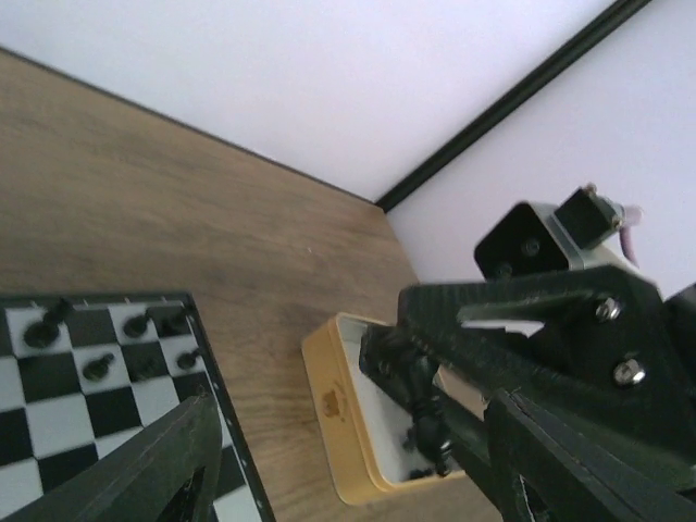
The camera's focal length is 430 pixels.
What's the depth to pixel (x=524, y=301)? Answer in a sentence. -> The camera depth at pixel (x=524, y=301) is 12.6 centimeters.
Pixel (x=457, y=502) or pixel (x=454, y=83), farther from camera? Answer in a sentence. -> Depth comparison of pixel (x=457, y=502) and pixel (x=454, y=83): the farther is pixel (x=454, y=83).
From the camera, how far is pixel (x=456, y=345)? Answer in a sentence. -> Pixel (x=456, y=345) lies at roughly 11.0 centimeters from the camera.
